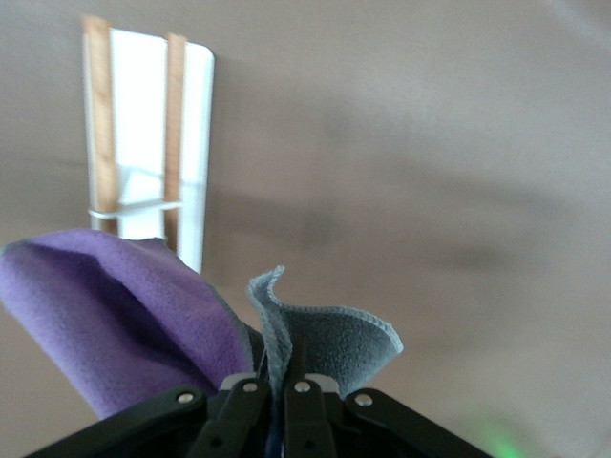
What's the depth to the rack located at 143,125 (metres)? approximately 0.344 metres
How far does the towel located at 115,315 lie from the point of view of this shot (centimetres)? approximately 16.8 centimetres
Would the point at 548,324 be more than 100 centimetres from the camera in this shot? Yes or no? no
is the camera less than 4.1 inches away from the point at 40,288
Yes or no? no
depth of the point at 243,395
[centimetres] approximately 11.5 centimetres
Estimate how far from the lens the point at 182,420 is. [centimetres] approximately 10.5 centimetres
